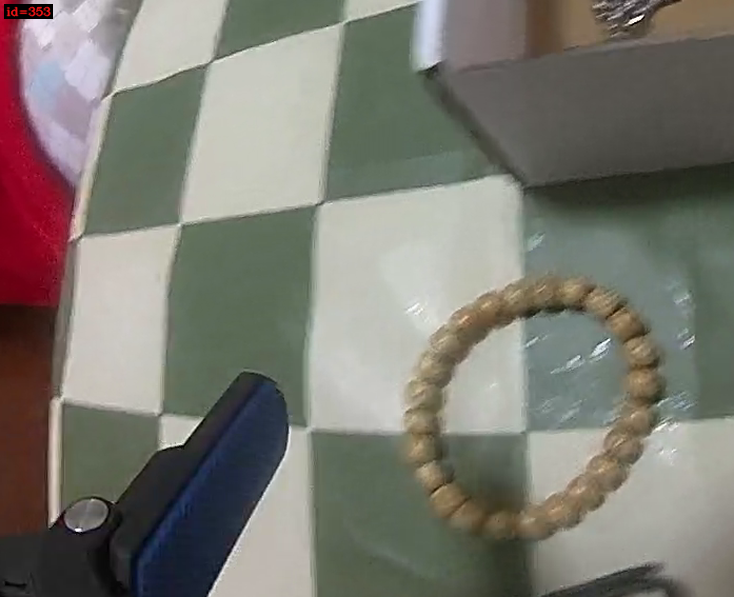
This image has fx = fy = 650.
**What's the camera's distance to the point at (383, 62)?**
236 mm

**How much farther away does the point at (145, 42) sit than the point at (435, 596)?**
139 mm

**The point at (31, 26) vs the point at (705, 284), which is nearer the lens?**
The point at (705, 284)

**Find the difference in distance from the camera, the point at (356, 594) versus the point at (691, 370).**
39 mm

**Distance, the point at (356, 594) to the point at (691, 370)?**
128 mm

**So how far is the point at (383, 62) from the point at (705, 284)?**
145 mm

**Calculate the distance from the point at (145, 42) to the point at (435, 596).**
301 mm

